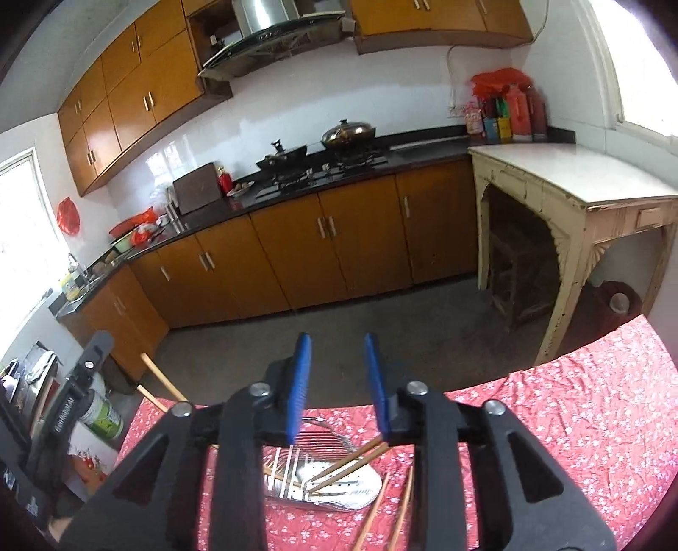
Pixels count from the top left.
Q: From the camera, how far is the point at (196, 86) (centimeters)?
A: It's about 101.1 centimeters away.
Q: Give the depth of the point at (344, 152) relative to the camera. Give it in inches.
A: Roughly 51.0 inches.
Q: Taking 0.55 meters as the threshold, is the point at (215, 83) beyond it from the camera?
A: Yes.
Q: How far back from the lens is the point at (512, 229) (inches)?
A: 38.1 inches.
